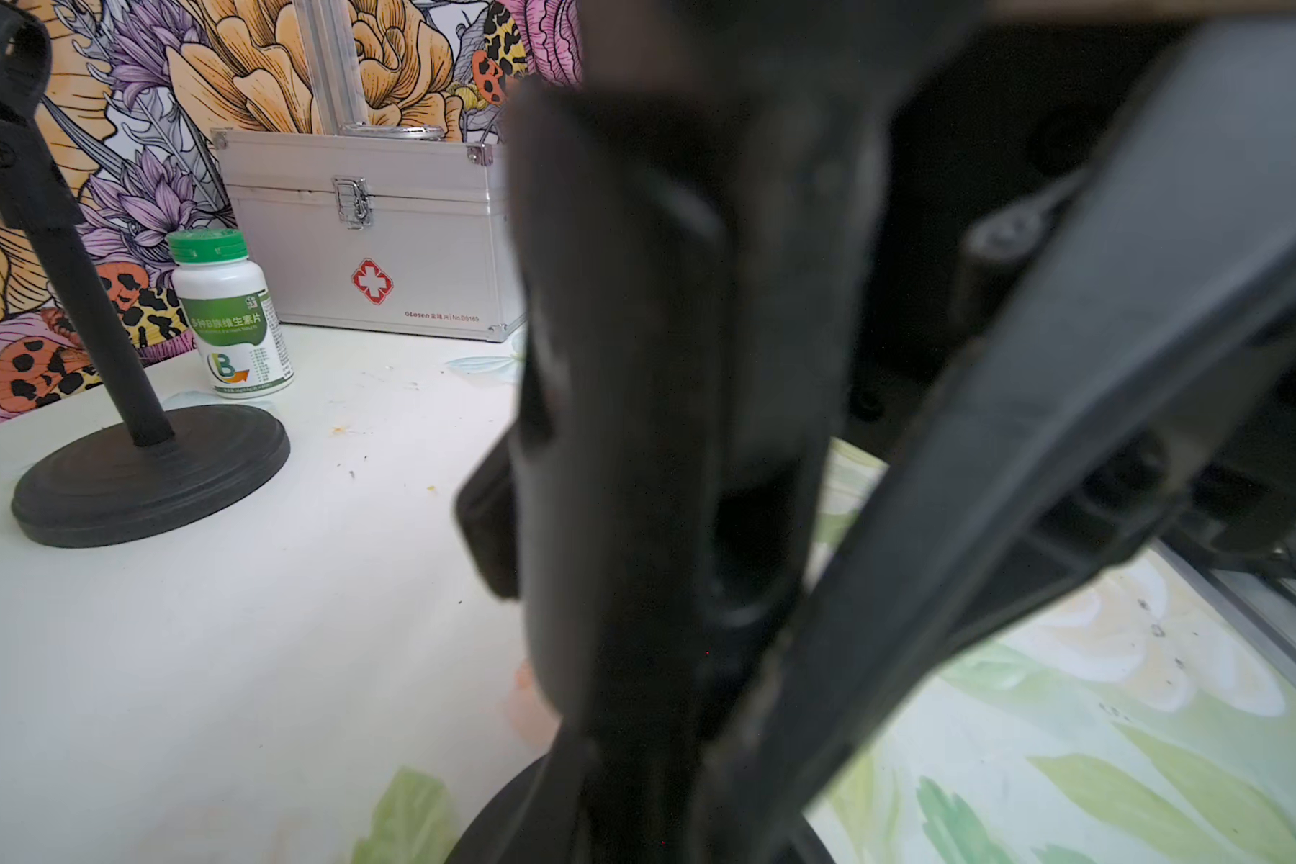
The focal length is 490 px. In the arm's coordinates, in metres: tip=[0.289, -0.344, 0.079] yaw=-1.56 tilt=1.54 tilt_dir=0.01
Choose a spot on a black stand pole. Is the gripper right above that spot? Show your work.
Black stand pole: at (162, 469)
Where the gripper would land: below the picture
Gap right in the picture: about -0.263 m
Gap up in the picture: about 0.159 m
Picture right, in the arm's axes = (cos(yaw), sin(yaw)) = (cos(-1.56), sin(-1.56)) = (0.011, -1.000)
Picture up, in the arm's axes = (-sin(yaw), cos(yaw)) = (1.000, 0.011)
Move = gap right * picture right + gap up * picture up = -0.263 * (0.011, -1.000) + 0.159 * (1.000, 0.011) = (0.156, 0.265) m
Goal = tip + move = (0.289, -0.344) + (0.156, 0.265) = (0.445, -0.079) m
Length of the move = sqrt(0.156^2 + 0.265^2) = 0.308 m
Lined up (within 0.02 m)? 0.308 >= 0.02, so no
